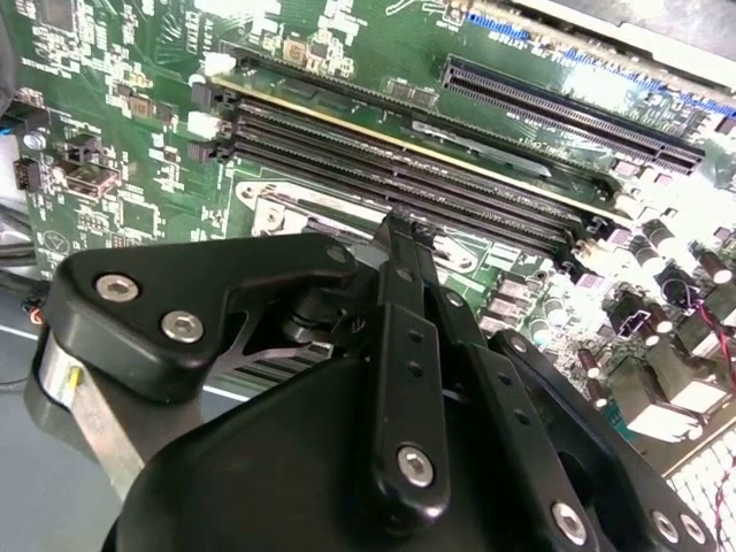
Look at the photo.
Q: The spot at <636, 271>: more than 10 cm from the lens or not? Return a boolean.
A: true
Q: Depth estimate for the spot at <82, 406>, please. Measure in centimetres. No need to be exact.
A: 7 cm
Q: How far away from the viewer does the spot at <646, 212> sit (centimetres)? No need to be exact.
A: 17 cm
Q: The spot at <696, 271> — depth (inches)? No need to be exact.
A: 7 in
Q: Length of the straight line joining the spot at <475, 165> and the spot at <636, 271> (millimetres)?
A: 98 mm
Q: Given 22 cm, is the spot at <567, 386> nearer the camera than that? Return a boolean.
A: true
